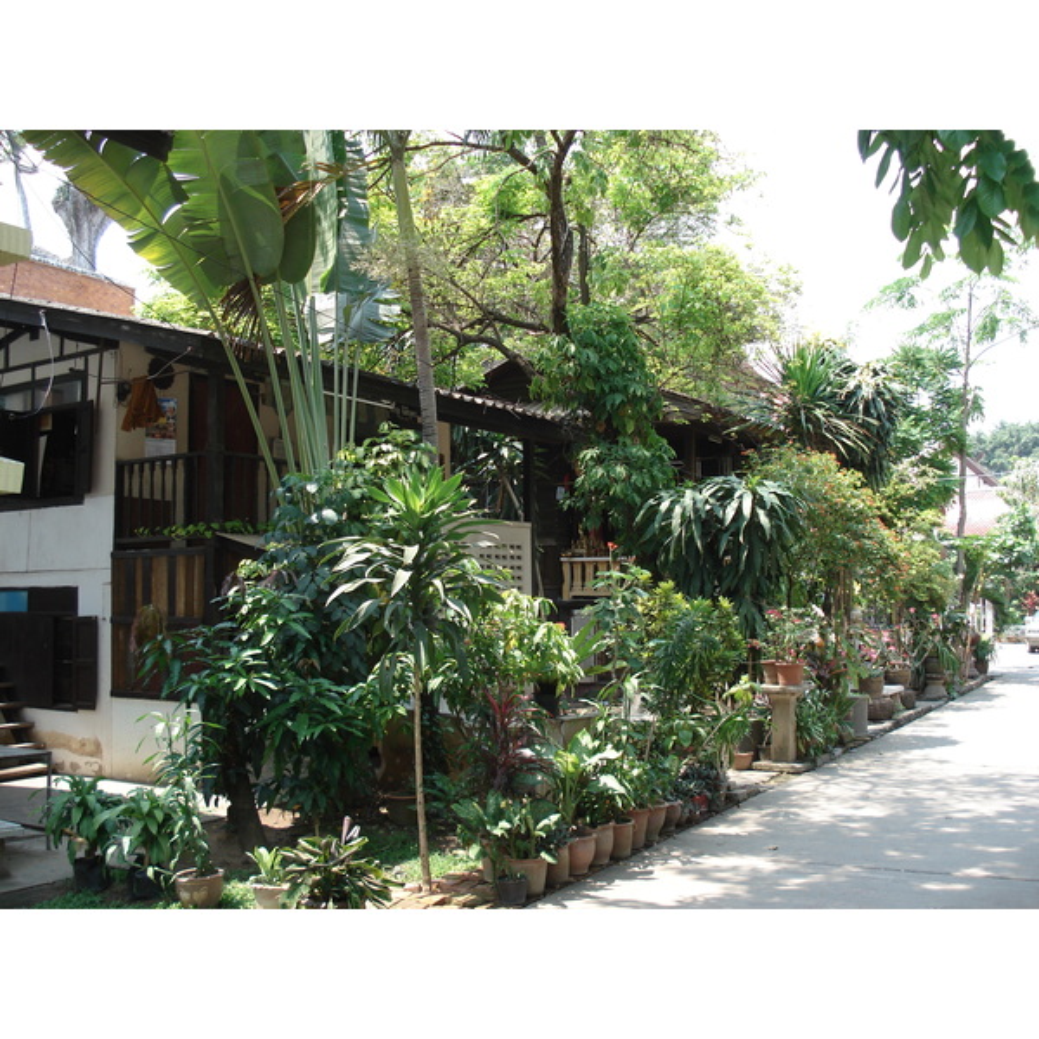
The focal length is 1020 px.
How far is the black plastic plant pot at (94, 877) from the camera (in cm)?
593.8
